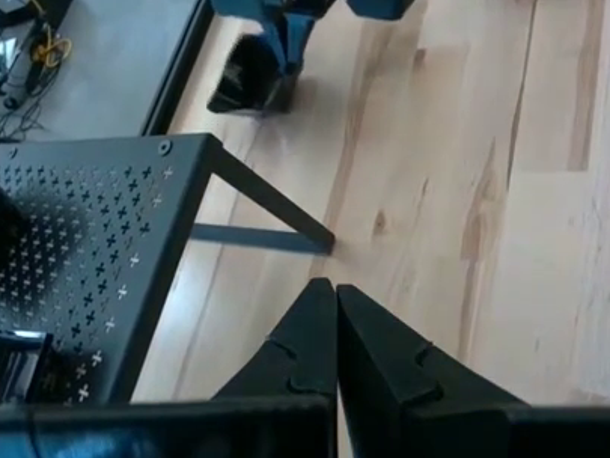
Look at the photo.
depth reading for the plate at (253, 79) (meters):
0.442
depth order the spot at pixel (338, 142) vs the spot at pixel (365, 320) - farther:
spot at pixel (338, 142)
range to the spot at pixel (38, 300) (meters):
0.265
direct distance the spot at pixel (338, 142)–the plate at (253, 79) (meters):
0.107
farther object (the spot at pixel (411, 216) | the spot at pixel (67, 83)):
spot at pixel (67, 83)
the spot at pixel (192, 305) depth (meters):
0.414
